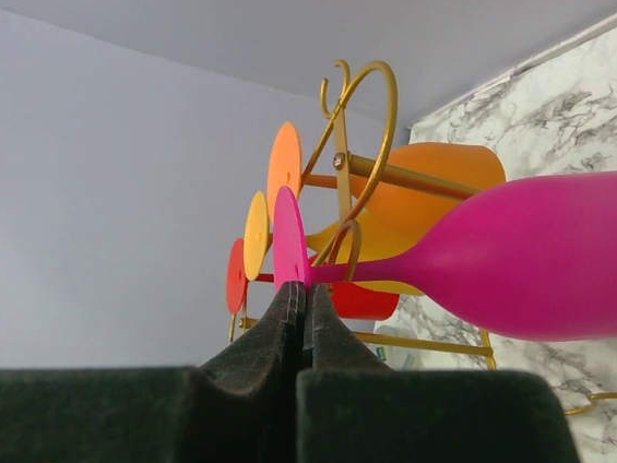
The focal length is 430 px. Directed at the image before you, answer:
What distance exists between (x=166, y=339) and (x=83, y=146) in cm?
38.0

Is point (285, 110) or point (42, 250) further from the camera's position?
point (285, 110)

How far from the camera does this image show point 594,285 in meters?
0.161

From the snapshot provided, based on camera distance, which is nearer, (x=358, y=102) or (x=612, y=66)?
(x=612, y=66)

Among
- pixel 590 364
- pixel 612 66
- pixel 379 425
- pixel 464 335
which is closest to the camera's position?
pixel 379 425

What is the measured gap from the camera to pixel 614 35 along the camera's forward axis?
1.522 feet

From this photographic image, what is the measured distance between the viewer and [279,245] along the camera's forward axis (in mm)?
202

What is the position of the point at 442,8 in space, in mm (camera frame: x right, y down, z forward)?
(169, -281, 530)

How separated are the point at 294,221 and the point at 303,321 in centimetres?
6.5

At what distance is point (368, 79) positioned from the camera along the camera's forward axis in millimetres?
764

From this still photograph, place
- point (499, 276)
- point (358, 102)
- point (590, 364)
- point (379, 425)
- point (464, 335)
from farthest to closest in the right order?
point (358, 102)
point (464, 335)
point (590, 364)
point (499, 276)
point (379, 425)

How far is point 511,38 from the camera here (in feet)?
1.849

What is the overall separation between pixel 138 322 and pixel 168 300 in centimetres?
6.6

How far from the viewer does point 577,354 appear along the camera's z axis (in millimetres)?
425

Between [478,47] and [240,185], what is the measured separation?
0.487 meters

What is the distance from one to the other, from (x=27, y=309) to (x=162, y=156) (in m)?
0.352

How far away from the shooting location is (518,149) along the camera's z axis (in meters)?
0.576

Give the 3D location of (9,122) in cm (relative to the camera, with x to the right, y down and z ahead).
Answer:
(-51.1, -18.6, 74.4)

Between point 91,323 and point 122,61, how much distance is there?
18.94 inches

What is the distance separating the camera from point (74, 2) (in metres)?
0.688

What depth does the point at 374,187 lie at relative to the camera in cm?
18.5

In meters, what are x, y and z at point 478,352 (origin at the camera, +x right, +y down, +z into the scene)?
(0.193, 0.137, 0.476)
